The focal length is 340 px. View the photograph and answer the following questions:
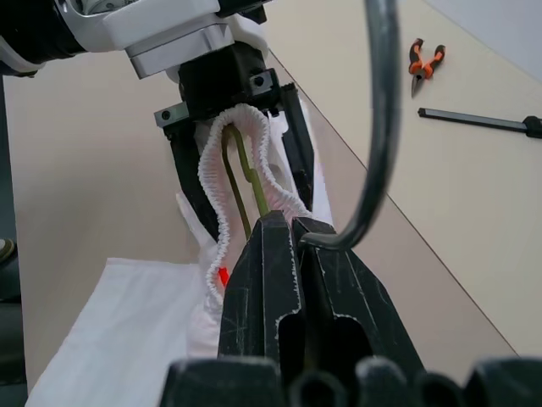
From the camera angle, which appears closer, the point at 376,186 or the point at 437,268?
the point at 376,186

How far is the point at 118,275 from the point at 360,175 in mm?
280

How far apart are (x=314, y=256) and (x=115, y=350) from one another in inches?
11.00

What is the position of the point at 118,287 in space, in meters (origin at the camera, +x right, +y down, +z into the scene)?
(-0.142, 0.081, 0.313)

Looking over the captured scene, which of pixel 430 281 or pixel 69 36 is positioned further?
pixel 430 281

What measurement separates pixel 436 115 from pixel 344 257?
426 mm

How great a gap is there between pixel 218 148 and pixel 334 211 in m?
0.220

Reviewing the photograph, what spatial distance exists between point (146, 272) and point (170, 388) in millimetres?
300

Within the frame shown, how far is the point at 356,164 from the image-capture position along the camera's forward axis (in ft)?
1.298

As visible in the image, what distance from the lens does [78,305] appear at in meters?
0.302

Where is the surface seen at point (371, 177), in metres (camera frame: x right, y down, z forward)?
(0.020, -0.005, 0.064)

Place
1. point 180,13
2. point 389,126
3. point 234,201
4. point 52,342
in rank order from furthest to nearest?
point 52,342, point 234,201, point 180,13, point 389,126

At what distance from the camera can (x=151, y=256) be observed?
33.2 centimetres

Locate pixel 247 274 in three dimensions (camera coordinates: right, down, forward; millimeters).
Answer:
(-4, 14, 66)

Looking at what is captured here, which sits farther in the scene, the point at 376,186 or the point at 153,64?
the point at 153,64

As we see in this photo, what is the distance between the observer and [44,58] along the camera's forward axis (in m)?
0.210

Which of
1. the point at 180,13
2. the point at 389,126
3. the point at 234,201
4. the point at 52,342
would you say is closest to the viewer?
the point at 389,126

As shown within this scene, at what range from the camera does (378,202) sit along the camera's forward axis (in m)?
0.063

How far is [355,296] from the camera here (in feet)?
0.204

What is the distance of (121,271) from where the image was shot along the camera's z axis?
321 millimetres

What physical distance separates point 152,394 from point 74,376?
0.066 metres

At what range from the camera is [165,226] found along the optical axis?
0.352 m

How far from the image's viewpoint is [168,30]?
4.97 inches
